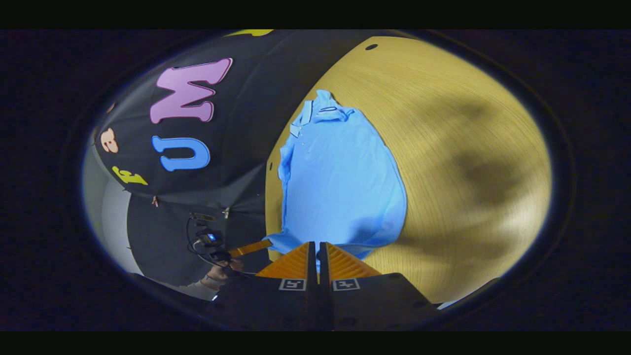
### Can you see whether the spot at pixel column 348, row 99 or the spot at pixel column 368, row 256 is farther from the camera? Format: JSON
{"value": "spot at pixel column 348, row 99"}

### Which is nearer to us in this shot, the spot at pixel column 286, row 122 or the spot at pixel column 353, row 246? Format: JSON
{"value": "spot at pixel column 353, row 246"}

### Which one is less deep in the scene, the spot at pixel column 224, row 114 or the spot at pixel column 193, row 199? Format: JSON
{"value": "spot at pixel column 224, row 114"}

### depth of the spot at pixel column 330, row 273
Give it in mm. Format: JSON
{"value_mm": 83}

### The spot at pixel column 193, row 199 from the spot at pixel column 330, row 273, distance (mm)? Format: JSON
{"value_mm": 1010}

